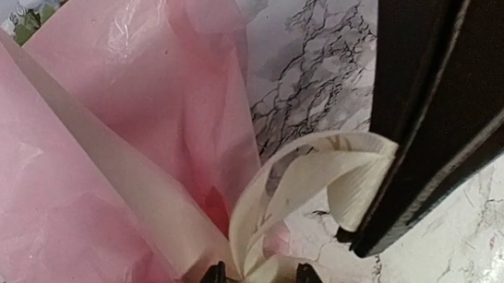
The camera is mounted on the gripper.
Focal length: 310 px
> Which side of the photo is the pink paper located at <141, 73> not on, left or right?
Right.
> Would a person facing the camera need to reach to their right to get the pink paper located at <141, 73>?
Yes.
